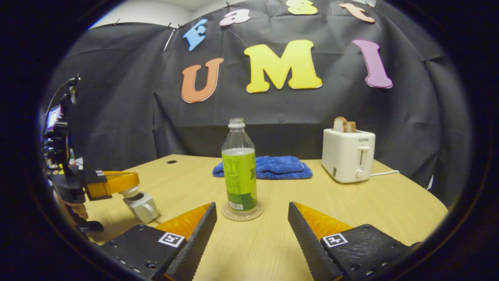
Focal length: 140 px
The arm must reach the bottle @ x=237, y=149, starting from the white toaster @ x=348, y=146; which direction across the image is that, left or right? left
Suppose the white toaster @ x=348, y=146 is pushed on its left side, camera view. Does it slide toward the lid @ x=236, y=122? no
